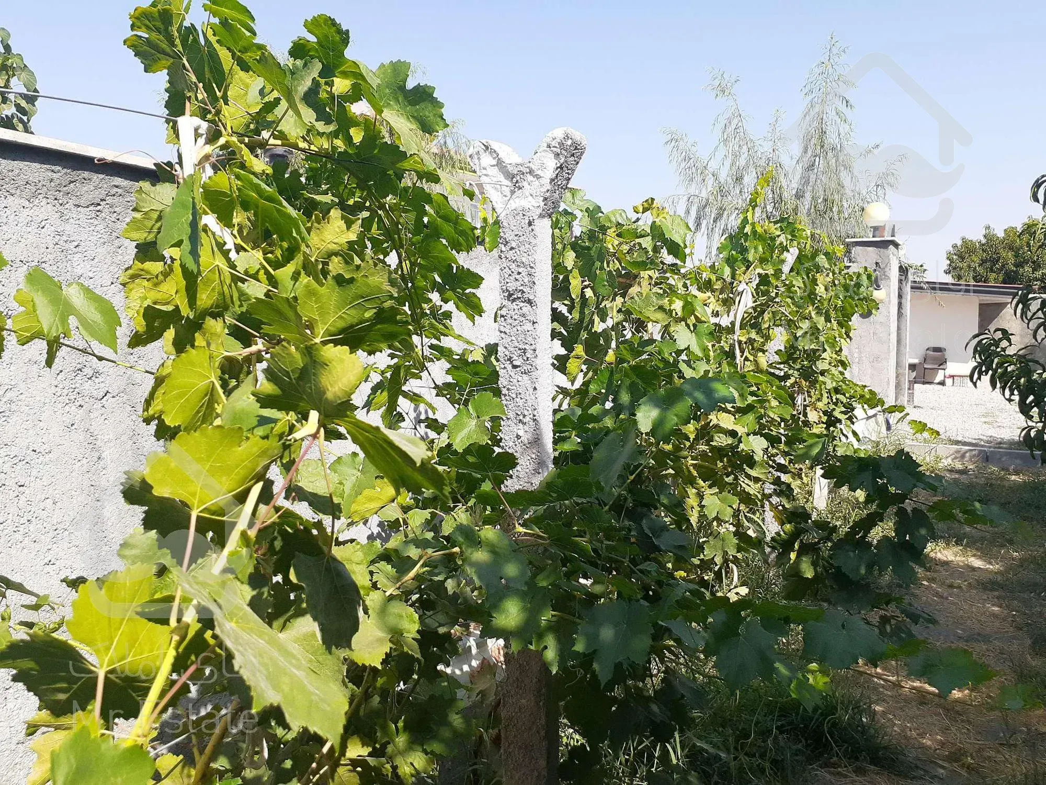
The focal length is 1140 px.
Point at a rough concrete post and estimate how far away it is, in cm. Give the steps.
Pixel: (528, 288)
Edge pixels: (525, 485), (553, 131)
Span in pixels = √((553 - 525)² + (485 - 131)²) = 355 px
Real span ≈ 91.9 cm
Distance from the camera = focal length × real span / span in pixels = 1140 × 91.9 / 355 = 295.1 cm
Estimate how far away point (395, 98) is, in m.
2.285
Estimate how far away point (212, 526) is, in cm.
161.8
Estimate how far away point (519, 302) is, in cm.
294.4
